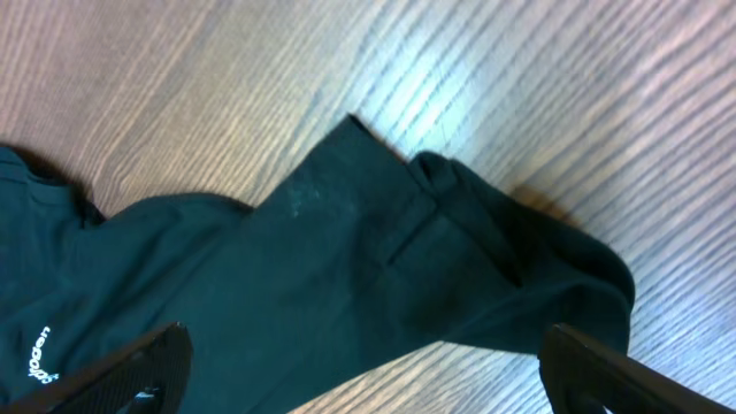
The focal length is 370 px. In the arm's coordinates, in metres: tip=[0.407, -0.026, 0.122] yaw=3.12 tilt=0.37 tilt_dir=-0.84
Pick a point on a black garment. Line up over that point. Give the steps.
Black garment: at (386, 259)
Going straight down, the gripper lands at: (422, 231)
Error right in the picture ≈ -0.021 m
Error up in the picture ≈ -0.018 m
Picture right, in the arm's axes = (cos(yaw), sin(yaw)) = (cos(3.12), sin(3.12)) = (-1.000, 0.022)
Picture up, in the arm's axes = (-sin(yaw), cos(yaw)) = (-0.022, -1.000)
Move = error right · picture right + error up · picture up = -0.021 · (-1.000, 0.022) + (-0.018) · (-0.022, -1.000) = (0.021, 0.018) m
Goal = tip + move = (0.407, -0.026) + (0.021, 0.018) = (0.428, -0.008) m
Length of the move = √(0.021² + 0.018²) = 0.028 m
Lined up already (within 0.02 m)? 0.028 ≥ 0.02, so no
